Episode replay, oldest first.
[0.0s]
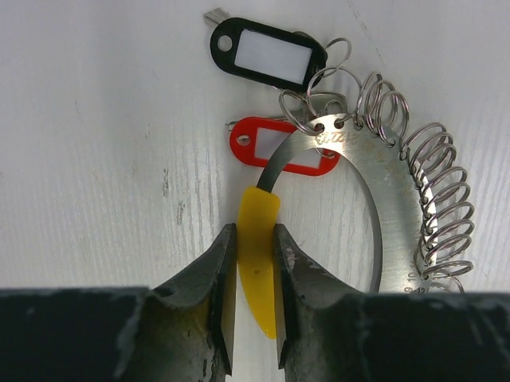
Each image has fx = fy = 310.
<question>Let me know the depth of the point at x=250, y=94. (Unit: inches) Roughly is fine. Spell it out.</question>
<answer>Five inches.</answer>
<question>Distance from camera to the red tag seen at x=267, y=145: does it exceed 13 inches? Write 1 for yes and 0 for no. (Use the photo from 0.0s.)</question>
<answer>0</answer>
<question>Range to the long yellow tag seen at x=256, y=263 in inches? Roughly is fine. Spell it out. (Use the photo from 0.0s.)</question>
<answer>Five inches.</answer>
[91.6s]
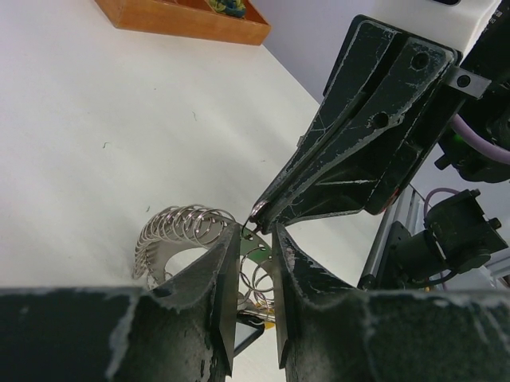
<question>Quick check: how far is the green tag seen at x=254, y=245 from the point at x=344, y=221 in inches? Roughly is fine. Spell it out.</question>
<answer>Fourteen inches.</answer>
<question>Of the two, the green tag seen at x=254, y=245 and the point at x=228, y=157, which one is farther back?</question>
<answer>The point at x=228, y=157.</answer>
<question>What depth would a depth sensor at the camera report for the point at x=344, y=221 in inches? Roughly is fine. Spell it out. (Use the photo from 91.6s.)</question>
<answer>Nineteen inches.</answer>
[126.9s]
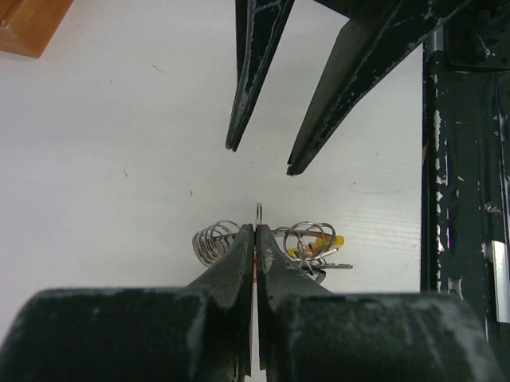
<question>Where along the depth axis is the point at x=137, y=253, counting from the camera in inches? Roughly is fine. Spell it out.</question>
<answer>Twelve inches.</answer>
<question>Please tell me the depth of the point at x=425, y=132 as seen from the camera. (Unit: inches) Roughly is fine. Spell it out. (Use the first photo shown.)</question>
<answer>Five inches.</answer>
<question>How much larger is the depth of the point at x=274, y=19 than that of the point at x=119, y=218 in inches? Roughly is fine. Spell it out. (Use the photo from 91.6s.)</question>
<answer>Seventeen inches.</answer>
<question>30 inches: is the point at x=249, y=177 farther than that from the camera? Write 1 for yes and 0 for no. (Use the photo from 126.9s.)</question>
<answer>0</answer>
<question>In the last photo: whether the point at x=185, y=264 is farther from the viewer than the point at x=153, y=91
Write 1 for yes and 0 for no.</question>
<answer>0</answer>
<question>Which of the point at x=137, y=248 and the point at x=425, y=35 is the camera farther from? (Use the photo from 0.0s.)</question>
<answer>The point at x=137, y=248.</answer>
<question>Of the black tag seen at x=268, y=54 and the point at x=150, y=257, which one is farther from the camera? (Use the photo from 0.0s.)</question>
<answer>The point at x=150, y=257.</answer>
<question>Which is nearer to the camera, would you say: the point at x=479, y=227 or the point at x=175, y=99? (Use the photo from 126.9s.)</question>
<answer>The point at x=479, y=227.</answer>
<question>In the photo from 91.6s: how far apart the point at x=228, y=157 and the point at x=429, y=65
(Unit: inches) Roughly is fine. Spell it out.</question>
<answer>Eleven inches.</answer>
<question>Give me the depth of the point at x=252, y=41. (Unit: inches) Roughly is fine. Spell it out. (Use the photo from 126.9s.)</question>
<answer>Four inches.</answer>
